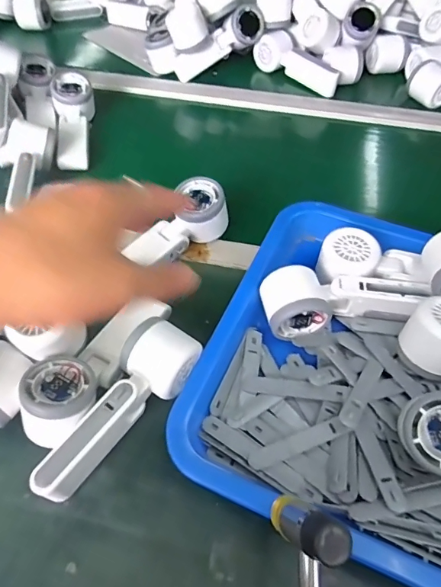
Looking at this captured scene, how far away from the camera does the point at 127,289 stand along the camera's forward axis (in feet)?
0.705

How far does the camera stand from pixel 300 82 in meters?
0.757

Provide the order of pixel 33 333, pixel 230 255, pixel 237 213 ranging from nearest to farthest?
1. pixel 33 333
2. pixel 230 255
3. pixel 237 213

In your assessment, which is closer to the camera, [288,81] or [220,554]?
[220,554]

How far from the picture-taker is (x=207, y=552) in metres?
0.319

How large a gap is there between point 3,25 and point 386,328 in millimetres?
1025

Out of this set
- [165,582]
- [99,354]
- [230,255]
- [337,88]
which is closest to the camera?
[165,582]

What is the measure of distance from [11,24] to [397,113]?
82.4 cm

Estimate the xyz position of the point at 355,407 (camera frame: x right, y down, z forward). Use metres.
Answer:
(0.109, 0.092, 0.348)

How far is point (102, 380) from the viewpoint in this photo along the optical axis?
0.382 metres

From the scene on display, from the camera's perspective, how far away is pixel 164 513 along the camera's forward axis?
334 millimetres

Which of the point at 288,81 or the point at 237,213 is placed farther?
the point at 237,213

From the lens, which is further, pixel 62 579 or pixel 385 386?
pixel 385 386

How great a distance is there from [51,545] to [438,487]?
0.293 metres

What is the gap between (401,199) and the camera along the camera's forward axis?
1871 mm

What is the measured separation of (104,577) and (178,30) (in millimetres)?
754

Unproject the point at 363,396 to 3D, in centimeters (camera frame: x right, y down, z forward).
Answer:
(11.9, 8.5, 35.8)

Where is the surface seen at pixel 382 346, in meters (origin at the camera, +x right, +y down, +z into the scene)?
(0.151, 0.049, 0.401)

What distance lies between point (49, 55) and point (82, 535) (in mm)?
976

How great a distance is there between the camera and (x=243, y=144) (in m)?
0.947

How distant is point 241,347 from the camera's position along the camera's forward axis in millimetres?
408

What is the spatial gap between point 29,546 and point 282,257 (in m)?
0.348

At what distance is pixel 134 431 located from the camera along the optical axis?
372mm
